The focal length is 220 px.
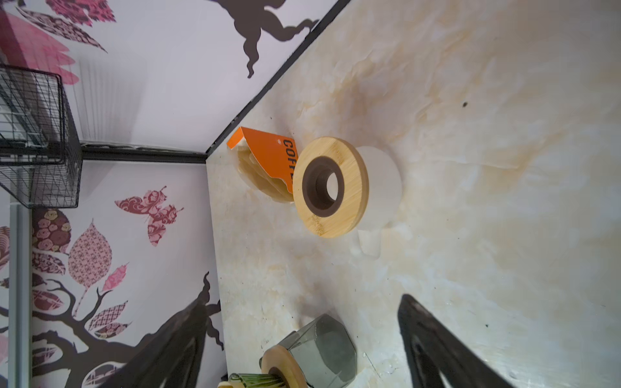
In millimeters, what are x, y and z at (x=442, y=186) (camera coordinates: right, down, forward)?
(150, 3, 232)

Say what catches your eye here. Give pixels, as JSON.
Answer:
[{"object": "grey glass carafe", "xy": [323, 350]}, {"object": "green ribbed glass dripper", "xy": [260, 381]}]

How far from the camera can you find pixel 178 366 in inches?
3.02

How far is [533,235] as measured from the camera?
183 mm

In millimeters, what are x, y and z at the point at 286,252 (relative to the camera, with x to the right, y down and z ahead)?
(-32, 131, 445)

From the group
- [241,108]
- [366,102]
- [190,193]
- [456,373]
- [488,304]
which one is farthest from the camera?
[190,193]

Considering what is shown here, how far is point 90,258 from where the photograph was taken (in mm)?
607

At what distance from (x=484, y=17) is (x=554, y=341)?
26.8 centimetres

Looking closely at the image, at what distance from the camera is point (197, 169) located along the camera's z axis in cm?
84.2

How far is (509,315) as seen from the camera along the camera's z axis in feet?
0.64

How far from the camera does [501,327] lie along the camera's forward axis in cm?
19.9

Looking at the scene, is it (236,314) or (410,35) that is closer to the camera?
(410,35)

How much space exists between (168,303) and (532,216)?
87.5 cm

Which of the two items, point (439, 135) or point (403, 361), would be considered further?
point (403, 361)

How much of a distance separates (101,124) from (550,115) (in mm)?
846

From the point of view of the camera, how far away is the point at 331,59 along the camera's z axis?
0.34 m

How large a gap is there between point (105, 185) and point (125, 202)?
6.9 centimetres

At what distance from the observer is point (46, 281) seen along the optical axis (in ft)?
1.80
